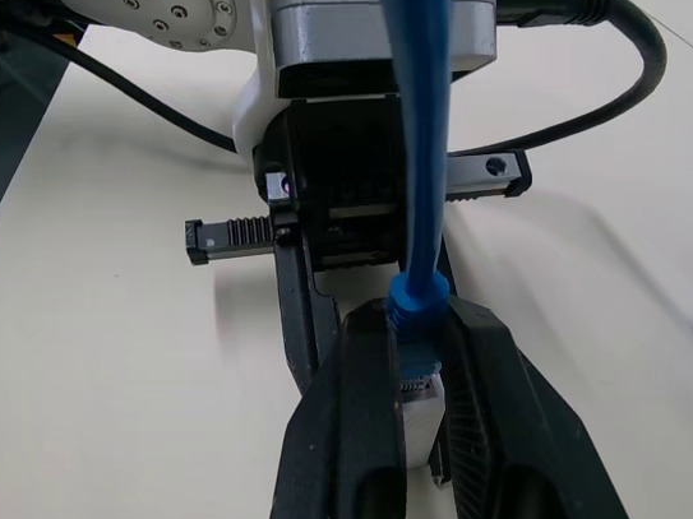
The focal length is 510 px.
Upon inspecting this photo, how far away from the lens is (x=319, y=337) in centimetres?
11.9

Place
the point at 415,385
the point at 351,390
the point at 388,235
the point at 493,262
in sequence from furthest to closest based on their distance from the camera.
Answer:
the point at 493,262, the point at 388,235, the point at 415,385, the point at 351,390

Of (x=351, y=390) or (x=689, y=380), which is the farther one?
(x=689, y=380)

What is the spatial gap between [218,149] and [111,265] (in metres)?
0.075

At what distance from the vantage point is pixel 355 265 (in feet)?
0.510

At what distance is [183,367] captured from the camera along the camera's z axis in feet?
0.540

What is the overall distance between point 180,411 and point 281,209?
0.238 feet

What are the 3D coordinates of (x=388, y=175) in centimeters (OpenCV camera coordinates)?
(1.1, -2.2, 13.3)

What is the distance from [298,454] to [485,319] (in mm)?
37

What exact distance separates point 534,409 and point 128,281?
0.162 metres

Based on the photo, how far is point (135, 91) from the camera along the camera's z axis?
21.8cm

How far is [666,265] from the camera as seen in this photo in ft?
0.666

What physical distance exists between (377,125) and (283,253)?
0.136 feet

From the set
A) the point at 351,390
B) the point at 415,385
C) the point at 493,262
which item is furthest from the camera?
the point at 493,262

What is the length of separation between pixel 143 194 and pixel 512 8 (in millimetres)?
165

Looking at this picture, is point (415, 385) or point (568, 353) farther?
point (568, 353)

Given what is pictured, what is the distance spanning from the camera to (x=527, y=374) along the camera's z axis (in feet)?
0.231

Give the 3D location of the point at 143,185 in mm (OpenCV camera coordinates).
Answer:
(-87, -32, 221)

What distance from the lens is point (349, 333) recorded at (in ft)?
0.258

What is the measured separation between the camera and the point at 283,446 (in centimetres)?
6.4

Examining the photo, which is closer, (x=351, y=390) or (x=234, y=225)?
(x=351, y=390)

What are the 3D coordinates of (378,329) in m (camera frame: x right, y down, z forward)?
(0.005, 0.011, 0.080)

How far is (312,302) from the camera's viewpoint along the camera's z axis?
12.4cm
